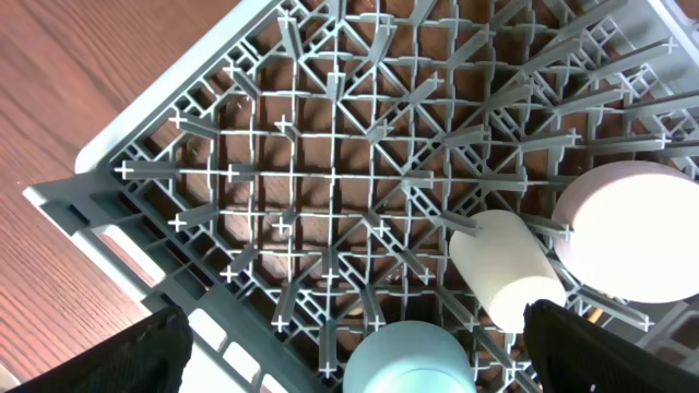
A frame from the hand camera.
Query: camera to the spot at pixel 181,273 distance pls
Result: It's 31.2 centimeters away.
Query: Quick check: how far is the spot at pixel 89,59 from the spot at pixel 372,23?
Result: Approximately 27.1 centimeters.
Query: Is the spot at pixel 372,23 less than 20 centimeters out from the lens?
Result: no
